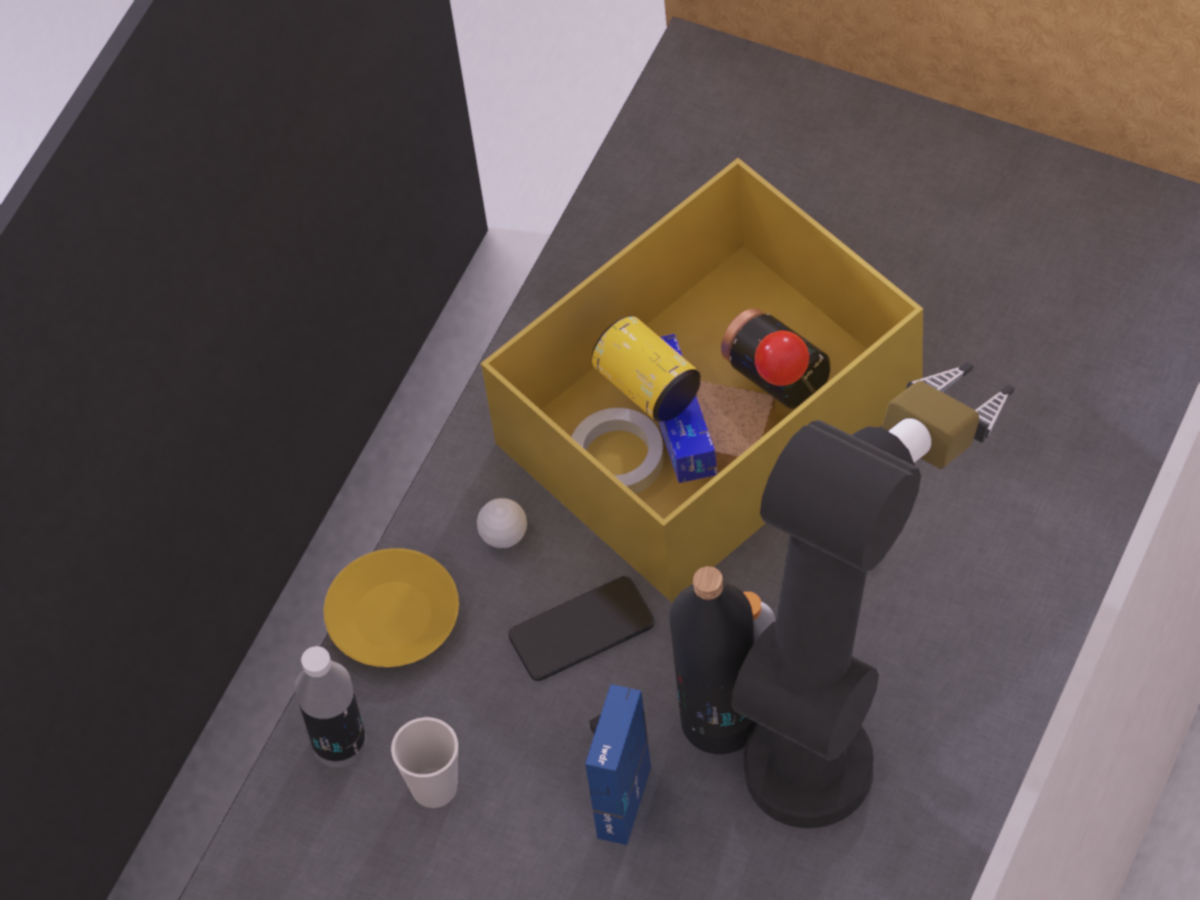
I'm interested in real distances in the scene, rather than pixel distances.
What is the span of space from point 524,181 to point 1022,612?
1.444 metres

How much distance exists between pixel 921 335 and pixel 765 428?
0.207 metres

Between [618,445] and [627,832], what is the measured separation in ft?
1.656

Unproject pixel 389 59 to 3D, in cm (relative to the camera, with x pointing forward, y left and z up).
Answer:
(462.4, 26.9, 49.9)

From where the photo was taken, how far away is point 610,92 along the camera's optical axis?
531.1 cm

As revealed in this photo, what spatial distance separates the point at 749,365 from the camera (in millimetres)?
4136

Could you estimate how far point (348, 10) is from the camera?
4.445 meters

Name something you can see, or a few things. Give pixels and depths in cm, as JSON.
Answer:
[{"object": "bottle", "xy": [330, 709], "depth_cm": 388.9}, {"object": "can", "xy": [646, 369], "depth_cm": 405.9}]

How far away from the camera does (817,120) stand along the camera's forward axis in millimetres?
4425

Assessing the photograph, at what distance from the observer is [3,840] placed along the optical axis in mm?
4305

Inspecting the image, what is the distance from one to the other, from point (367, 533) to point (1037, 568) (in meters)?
1.187

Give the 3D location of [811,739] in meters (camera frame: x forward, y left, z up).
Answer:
(3.755, -0.219, -0.300)

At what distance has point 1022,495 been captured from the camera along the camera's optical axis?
162.39 inches

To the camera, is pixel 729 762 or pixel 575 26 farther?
pixel 575 26

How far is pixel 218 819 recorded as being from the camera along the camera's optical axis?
472.8 centimetres

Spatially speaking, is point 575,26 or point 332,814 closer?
point 332,814

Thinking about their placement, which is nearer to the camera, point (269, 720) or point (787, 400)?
point (787, 400)

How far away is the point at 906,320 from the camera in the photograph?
4.058 metres
